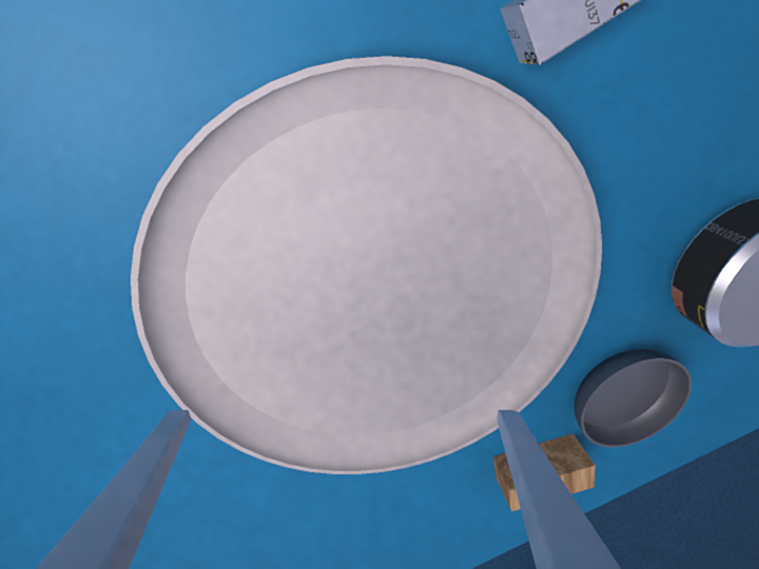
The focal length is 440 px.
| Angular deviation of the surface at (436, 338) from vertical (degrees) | 90 |
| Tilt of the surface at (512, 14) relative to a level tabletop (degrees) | 90 |
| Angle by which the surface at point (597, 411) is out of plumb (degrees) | 90 |
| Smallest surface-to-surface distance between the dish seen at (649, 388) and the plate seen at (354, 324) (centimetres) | 3 |
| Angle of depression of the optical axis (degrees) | 60 |
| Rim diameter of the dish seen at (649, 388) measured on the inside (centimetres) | 7 |
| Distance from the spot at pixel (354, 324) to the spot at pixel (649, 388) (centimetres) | 22 |
